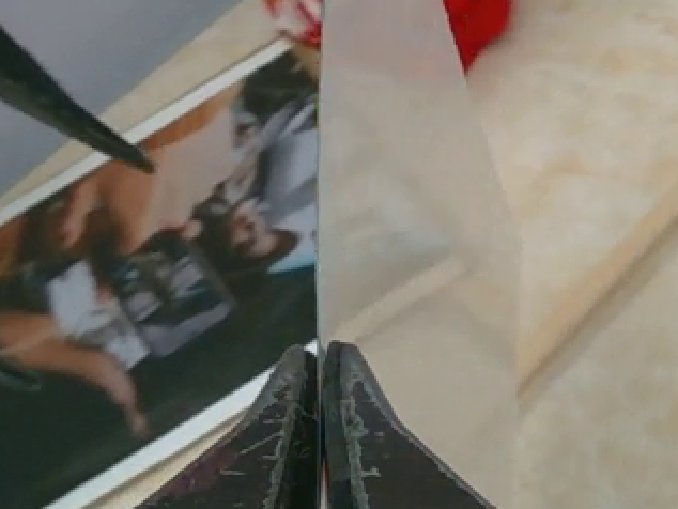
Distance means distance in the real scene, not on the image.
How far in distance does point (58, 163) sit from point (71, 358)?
0.671 feet

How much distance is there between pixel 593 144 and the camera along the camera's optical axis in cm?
66.2

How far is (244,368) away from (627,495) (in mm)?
262

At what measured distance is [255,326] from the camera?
65.5cm

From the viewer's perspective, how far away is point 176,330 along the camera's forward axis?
0.673 m

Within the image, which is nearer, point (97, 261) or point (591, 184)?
point (591, 184)

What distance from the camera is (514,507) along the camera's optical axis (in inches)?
21.28

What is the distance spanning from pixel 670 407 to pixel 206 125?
43.3cm

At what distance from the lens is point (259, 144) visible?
2.452 ft

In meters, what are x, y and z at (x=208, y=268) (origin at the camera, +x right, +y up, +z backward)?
(-0.098, -0.010, -0.695)

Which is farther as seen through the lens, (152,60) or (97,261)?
(152,60)

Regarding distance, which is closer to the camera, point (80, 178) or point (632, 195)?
point (632, 195)

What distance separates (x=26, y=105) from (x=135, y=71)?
0.588 m

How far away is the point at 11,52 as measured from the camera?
1.031 ft

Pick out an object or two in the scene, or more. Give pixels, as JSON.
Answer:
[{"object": "clear sheet", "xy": [394, 148]}]

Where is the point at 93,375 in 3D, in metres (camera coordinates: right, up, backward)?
(-0.178, -0.087, -0.672)

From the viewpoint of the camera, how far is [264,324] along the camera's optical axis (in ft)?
2.147

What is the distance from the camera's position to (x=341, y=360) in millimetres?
134
